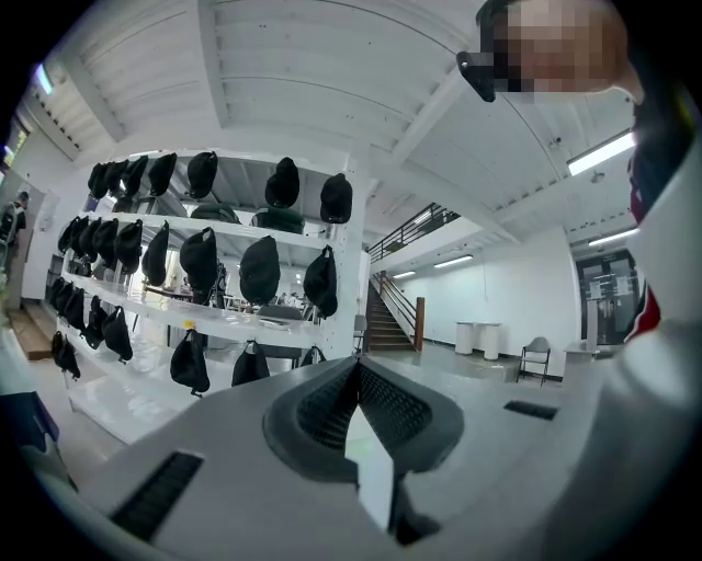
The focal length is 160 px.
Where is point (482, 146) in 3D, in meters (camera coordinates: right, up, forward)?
(1.349, 1.381, 1.192)

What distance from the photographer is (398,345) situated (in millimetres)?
3406

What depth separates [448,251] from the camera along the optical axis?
12.897 ft

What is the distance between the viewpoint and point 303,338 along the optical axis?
0.627 metres

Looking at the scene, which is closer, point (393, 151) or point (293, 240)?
point (293, 240)

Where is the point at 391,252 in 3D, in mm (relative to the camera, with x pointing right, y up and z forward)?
(1261, 836, 5444)

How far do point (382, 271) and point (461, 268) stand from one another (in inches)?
98.13

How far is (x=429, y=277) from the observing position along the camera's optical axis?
4.989 meters

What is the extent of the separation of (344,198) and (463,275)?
172.19 inches

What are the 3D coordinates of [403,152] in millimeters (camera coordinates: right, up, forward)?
(505, 1273, 1415)

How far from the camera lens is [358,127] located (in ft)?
4.305

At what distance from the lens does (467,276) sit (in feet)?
12.432

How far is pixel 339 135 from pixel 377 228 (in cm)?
454.6

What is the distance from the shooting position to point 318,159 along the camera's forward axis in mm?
1490

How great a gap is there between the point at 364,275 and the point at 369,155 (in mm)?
2259

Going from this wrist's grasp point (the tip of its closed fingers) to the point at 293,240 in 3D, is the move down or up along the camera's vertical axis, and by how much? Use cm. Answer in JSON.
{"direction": "up", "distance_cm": 21.1}

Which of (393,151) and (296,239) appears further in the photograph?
(393,151)

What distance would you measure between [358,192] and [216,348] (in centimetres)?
298.1

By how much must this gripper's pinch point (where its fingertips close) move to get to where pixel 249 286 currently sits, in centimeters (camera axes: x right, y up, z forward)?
(-38.3, 2.0, 42.9)

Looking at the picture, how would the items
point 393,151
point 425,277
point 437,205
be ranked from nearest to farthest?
1. point 393,151
2. point 437,205
3. point 425,277

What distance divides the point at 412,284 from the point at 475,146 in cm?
471.8

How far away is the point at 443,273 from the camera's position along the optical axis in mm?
4520

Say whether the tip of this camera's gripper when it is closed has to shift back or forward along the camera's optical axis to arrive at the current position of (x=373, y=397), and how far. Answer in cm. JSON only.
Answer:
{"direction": "back", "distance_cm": 2.9}

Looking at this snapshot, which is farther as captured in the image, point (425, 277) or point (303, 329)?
point (425, 277)

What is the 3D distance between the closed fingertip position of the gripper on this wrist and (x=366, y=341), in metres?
3.130

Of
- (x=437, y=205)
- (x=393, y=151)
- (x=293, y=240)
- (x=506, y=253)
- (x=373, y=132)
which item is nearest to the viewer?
(x=293, y=240)

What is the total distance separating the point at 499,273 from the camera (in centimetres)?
301.0
